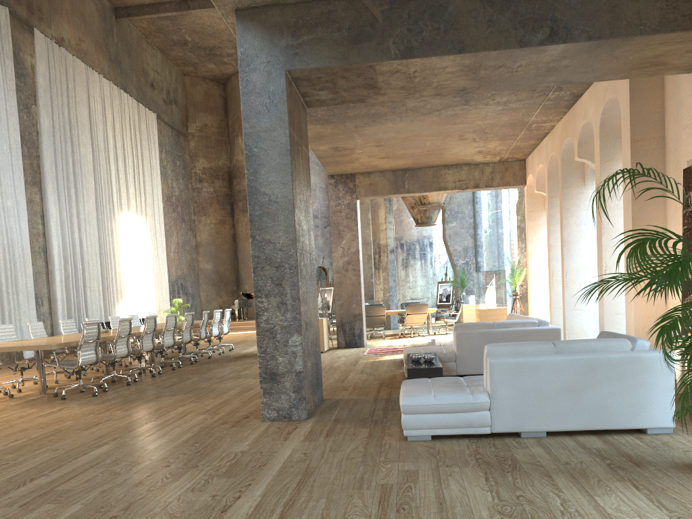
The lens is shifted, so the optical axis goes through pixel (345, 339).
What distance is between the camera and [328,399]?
677cm

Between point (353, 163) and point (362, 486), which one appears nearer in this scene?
point (362, 486)

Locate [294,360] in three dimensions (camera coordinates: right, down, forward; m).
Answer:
(-0.49, 0.20, 5.67)

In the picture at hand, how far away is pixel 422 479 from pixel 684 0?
4.69m

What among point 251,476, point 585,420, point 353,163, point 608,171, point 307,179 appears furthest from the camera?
point 353,163

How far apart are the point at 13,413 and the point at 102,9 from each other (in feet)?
58.5

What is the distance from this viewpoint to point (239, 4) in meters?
5.38

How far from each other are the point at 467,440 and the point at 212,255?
24.8 m

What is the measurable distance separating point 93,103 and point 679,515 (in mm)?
19973

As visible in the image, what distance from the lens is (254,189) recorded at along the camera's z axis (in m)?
5.58

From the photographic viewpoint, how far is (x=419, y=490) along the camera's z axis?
3491mm

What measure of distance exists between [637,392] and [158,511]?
3.47m

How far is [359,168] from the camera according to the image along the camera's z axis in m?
12.6

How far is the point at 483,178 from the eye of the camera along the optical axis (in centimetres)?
1278

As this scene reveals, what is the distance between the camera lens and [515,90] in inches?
322

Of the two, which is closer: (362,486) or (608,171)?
(362,486)

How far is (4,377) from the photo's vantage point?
36.7ft

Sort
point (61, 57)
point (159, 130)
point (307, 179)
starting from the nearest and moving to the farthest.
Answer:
1. point (307, 179)
2. point (61, 57)
3. point (159, 130)

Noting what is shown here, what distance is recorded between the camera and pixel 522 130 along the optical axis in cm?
1024

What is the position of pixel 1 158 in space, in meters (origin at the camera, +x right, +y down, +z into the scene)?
(-8.21, -4.33, 14.17)

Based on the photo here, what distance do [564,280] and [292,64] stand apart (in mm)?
6378

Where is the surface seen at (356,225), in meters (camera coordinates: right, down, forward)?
(0.23, -2.53, 13.14)

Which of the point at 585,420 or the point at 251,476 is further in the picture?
the point at 585,420
